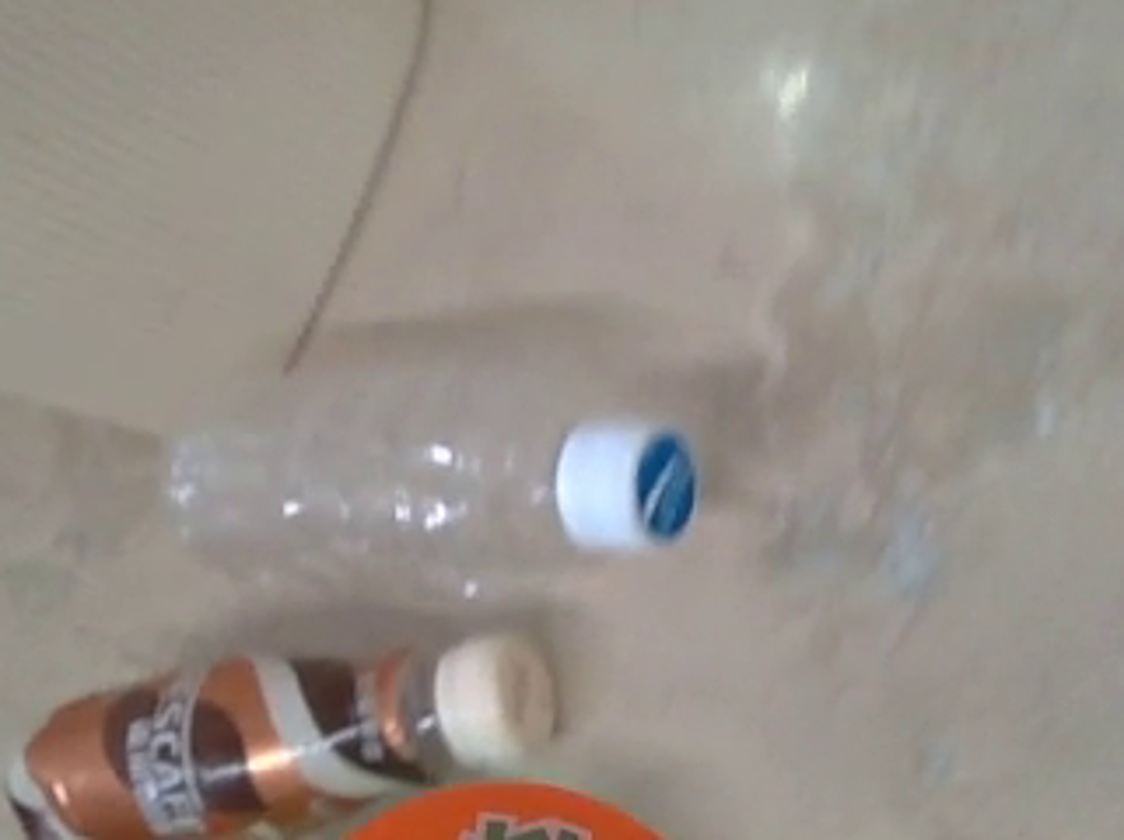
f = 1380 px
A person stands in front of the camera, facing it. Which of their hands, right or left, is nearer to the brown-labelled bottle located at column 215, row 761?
right

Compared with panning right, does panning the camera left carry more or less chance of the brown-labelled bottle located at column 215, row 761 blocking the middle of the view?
more

